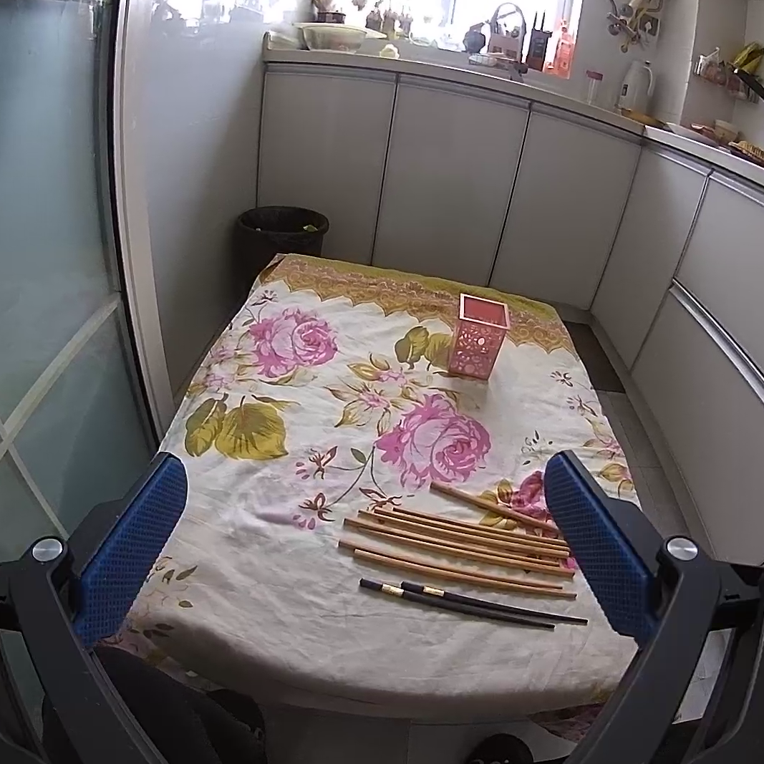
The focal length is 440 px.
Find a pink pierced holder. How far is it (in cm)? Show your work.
Position in the image: (480, 336)
Opposite edges: (472, 378), (486, 298)
Size in pixels = √((486 - 472)² + (378 - 298)²) = 81 px
Physical size ≈ 12.8 cm
Distance = focal length · physical size / size in pixels = 440 · 12.8 / 81 = 69.5 cm
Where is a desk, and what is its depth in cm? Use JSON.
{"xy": [240, 641], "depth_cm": 30.1}
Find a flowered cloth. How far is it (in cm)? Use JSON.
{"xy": [297, 440], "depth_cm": 52.4}
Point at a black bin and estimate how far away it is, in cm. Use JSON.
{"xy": [283, 240], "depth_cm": 111.3}
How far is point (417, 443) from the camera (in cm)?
55.1
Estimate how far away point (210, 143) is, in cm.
92.7
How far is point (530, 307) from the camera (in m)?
0.89
